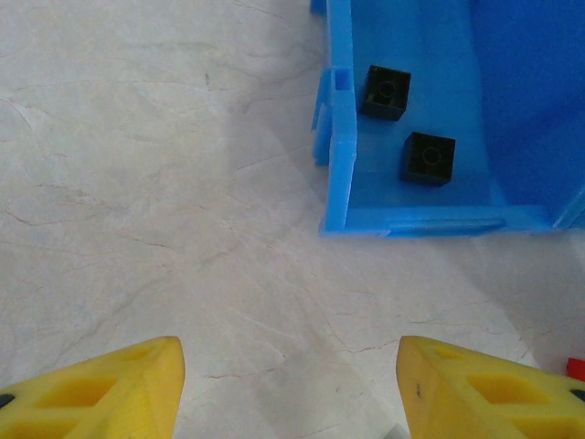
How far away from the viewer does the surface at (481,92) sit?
approx. 29.0 cm

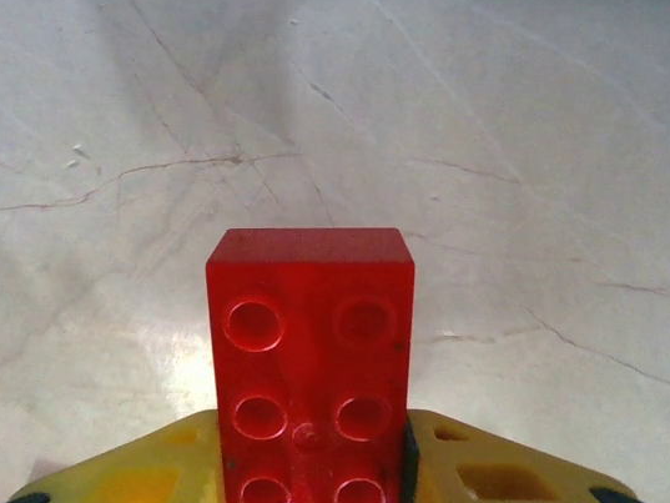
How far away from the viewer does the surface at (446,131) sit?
approx. 10.5 cm

